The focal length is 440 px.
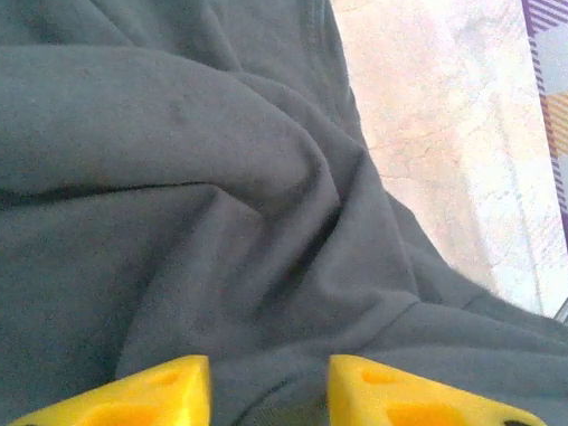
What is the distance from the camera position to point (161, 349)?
0.446ft

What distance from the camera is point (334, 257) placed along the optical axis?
0.554 feet

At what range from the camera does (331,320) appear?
157 millimetres

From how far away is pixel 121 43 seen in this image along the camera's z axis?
173 millimetres

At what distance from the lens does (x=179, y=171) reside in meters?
0.146

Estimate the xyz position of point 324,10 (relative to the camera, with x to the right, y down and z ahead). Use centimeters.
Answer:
(2.6, -12.8, 27.7)

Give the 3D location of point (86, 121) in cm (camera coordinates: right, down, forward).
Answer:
(-5.7, -2.7, 12.5)

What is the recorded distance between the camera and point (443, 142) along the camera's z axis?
384 mm

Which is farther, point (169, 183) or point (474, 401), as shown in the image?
point (169, 183)

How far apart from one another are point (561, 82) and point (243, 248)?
2.054 feet

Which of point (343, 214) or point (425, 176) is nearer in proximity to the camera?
point (343, 214)

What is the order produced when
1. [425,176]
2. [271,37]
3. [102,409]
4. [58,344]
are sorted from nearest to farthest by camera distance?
1. [102,409]
2. [58,344]
3. [271,37]
4. [425,176]

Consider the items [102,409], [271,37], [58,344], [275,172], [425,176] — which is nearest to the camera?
[102,409]

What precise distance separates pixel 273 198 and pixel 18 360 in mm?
102

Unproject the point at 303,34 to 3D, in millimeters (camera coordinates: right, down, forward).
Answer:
(12, -109, 267)

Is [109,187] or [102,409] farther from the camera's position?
[109,187]

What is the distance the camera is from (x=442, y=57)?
1.298ft

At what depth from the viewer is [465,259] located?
394mm

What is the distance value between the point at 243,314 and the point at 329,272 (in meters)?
0.036

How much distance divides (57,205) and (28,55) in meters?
0.046

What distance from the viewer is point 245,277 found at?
0.528 feet

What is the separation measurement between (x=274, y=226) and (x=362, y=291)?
0.041 metres

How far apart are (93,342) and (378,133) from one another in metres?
0.241
